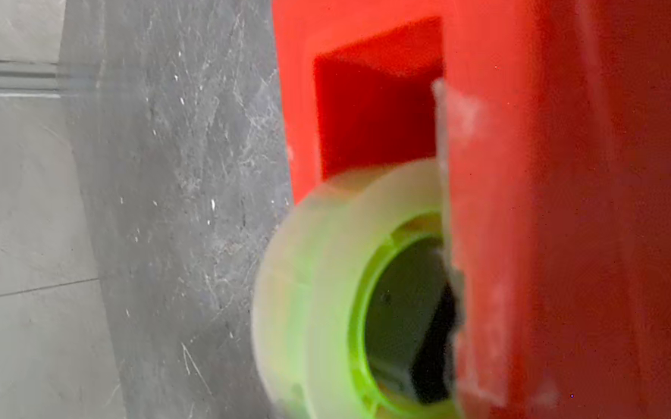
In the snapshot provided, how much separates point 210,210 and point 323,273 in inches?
10.69

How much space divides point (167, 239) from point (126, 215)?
142 mm

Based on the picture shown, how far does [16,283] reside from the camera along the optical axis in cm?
76.7

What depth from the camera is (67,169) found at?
83.3 centimetres

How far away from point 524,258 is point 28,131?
0.895 meters

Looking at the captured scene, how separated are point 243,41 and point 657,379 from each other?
238 mm

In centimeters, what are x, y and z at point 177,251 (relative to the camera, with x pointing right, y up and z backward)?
(-11.7, -3.2, -40.6)

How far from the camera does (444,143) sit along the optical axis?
0.071 meters

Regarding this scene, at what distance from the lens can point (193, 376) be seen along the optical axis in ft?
1.371

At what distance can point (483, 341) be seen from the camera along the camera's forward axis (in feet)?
0.219

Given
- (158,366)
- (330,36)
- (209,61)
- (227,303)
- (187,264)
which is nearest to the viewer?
(330,36)

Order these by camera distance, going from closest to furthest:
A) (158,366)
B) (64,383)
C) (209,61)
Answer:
(209,61) < (158,366) < (64,383)

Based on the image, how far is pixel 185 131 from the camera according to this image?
1.159 ft

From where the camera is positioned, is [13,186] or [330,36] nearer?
[330,36]

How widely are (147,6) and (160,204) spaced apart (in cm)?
13.5

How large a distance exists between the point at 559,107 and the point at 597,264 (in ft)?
0.071

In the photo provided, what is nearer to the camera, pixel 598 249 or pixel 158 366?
pixel 598 249

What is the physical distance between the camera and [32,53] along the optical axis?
31.41 inches

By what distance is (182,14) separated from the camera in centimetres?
33.3

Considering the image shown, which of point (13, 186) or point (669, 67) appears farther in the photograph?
point (13, 186)

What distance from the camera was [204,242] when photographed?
0.354 meters

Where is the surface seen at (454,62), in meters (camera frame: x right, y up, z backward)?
(0.016, 0.018, -0.068)

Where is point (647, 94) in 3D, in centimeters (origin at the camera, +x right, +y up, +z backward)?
(4.5, 1.5, -7.0)
